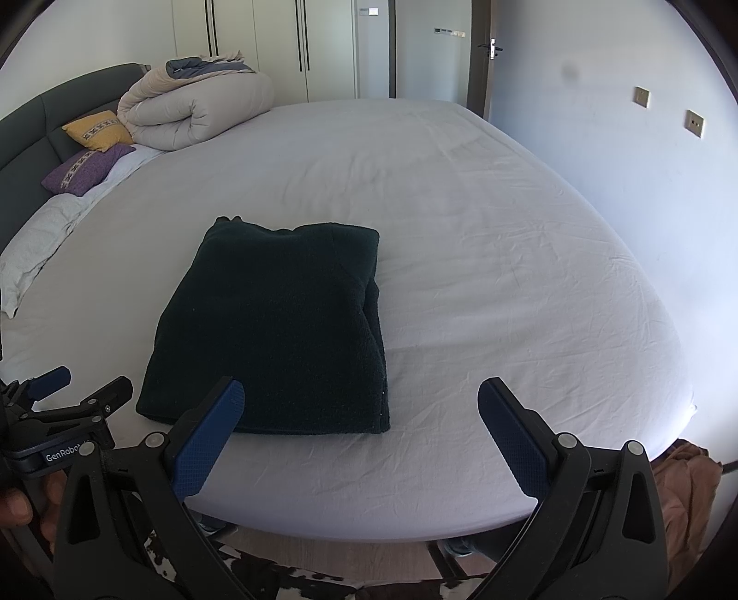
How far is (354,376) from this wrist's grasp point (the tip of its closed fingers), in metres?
0.102

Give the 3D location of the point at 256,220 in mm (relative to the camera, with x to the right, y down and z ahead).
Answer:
(-193, -144, 448)

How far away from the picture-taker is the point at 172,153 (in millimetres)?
818

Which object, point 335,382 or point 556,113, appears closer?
point 335,382

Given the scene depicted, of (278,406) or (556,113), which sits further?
(556,113)

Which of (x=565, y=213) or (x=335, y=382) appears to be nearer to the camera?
(x=335, y=382)

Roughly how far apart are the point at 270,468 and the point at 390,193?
0.480 meters

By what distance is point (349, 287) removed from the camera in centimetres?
27.9

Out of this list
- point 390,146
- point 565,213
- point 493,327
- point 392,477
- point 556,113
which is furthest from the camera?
point 556,113

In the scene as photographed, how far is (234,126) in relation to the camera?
98.6 centimetres

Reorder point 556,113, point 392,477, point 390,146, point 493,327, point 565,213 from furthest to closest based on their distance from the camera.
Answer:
point 556,113, point 390,146, point 565,213, point 493,327, point 392,477

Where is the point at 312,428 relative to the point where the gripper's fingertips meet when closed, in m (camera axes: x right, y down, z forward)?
(-0.045, 0.063, 0.078)

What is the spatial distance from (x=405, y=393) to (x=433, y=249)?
0.735ft

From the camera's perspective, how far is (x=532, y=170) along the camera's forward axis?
0.630 meters

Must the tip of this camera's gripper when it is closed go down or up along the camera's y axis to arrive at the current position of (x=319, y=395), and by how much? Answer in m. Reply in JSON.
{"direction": "down", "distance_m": 0.038}

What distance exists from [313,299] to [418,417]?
0.149 metres

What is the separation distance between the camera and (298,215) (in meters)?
0.455

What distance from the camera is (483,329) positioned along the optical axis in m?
0.305

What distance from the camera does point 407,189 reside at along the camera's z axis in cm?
51.8

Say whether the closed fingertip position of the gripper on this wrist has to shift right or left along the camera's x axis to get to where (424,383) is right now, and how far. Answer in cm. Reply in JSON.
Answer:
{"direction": "right", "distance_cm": 5.3}

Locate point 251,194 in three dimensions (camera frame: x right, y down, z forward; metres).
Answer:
(-0.240, -0.225, 0.515)

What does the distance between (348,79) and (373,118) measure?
1.463 m

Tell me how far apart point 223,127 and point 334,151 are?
616mm

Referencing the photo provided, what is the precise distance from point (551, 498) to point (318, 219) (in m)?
0.457

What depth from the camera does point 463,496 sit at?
19.0cm

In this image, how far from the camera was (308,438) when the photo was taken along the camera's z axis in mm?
224

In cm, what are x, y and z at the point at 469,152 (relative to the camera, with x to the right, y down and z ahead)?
(29.3, -43.4, 69.1)
